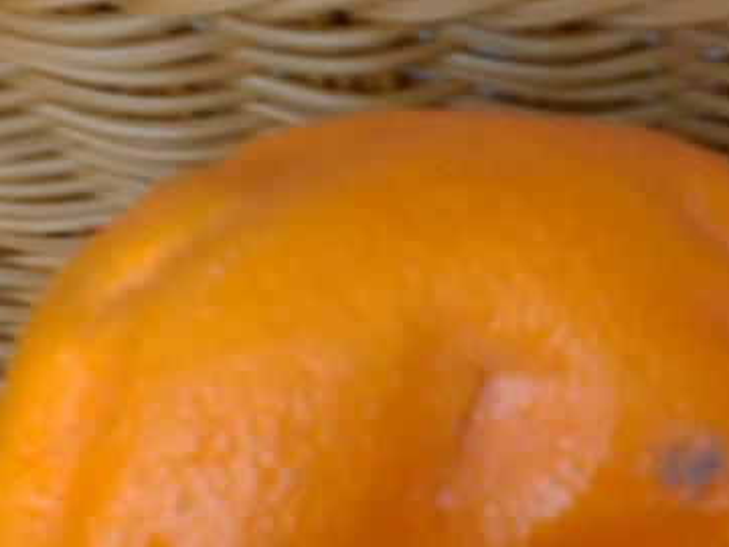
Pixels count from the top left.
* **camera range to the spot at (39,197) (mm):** 169
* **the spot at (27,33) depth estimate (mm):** 140
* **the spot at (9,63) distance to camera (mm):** 145
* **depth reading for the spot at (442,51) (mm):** 138
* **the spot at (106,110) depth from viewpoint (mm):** 151
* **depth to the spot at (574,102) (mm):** 144
